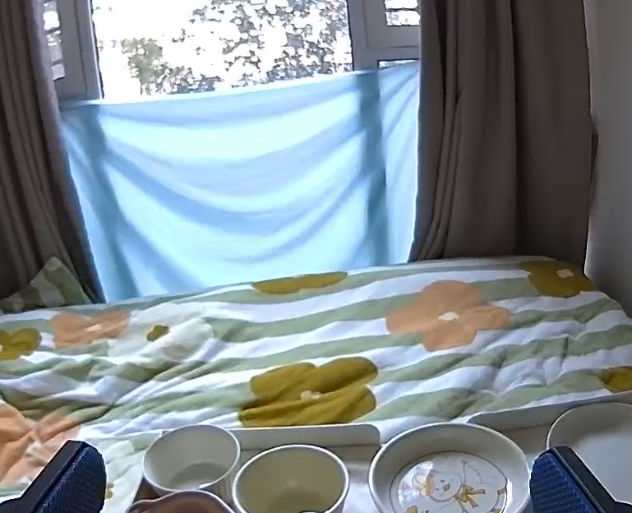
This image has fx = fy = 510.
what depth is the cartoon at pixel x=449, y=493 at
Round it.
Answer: 19 in from the camera.
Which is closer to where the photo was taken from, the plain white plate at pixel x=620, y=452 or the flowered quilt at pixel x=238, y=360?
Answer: The plain white plate is closest.
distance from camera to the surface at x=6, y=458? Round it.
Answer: The depth is 33 in.
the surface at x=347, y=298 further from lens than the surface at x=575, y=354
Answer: yes
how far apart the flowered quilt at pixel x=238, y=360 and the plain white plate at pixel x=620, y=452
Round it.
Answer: It comes to 33 in.
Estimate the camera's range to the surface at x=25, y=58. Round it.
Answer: Approximately 52 in.
